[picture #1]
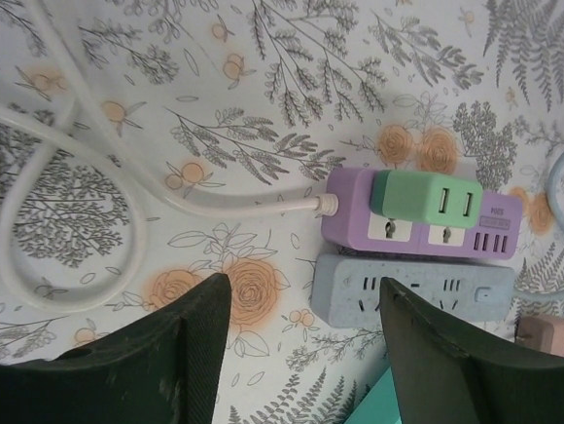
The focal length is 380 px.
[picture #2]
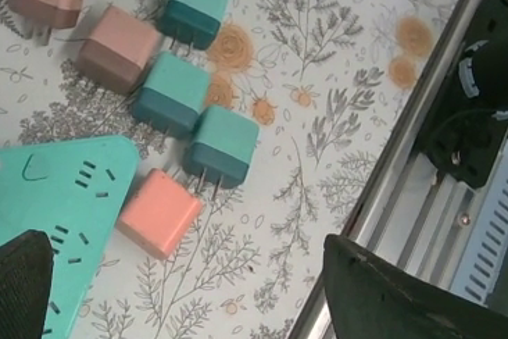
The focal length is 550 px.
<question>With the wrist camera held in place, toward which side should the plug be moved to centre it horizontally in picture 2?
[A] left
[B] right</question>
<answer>[B]</answer>
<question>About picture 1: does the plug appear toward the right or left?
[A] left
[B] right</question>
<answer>[B]</answer>
